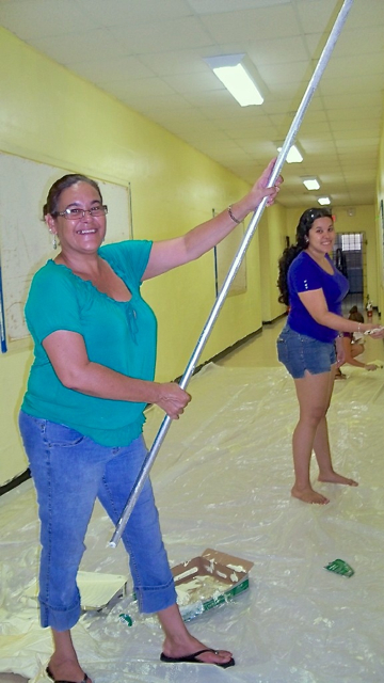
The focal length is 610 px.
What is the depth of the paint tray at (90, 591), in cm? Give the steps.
Opposite edges: (28, 585), (123, 595)
True size: about 32.6 cm
Size in the image = sqrt((123 - 28)^2 + (595 - 585)^2) = 96 px
Distance = focal length * true size / size in the image = 610 * 32.6 / 96 = 207.1 cm
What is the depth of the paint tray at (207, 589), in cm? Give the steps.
Opposite edges: (177, 602), (252, 562)
True size: about 29.0 cm
Size in the image = sqrt((252 - 177)^2 + (602 - 562)^2) = 85 px
Distance = focal length * true size / size in the image = 610 * 29.0 / 85 = 208.1 cm
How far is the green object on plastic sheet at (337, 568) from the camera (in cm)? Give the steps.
Opposite edges: (327, 564), (354, 574)
True size: about 10.1 cm
Size in the image = sqrt((354 - 327)^2 + (574 - 564)^2) = 29 px
Distance = focal length * true size / size in the image = 610 * 10.1 / 29 = 212.4 cm
